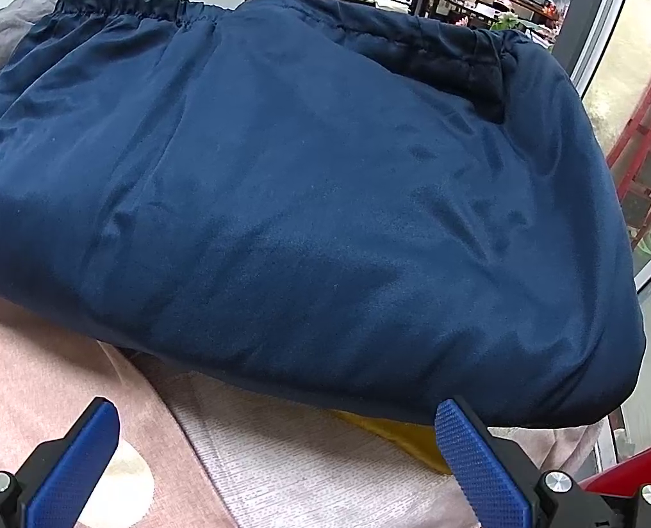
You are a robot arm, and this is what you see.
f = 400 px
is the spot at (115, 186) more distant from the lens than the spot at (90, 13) no
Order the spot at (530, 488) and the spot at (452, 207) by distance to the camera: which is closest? It looks like the spot at (530, 488) is nearer.
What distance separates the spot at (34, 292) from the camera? It's roughly 6.9 inches from the lens.
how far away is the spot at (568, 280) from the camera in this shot 7.0 inches, roughly.
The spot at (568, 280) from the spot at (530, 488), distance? 5.7 inches
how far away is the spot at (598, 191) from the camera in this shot Looks like 7.4 inches.
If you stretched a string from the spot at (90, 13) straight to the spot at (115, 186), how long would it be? About 8.5 inches apart.
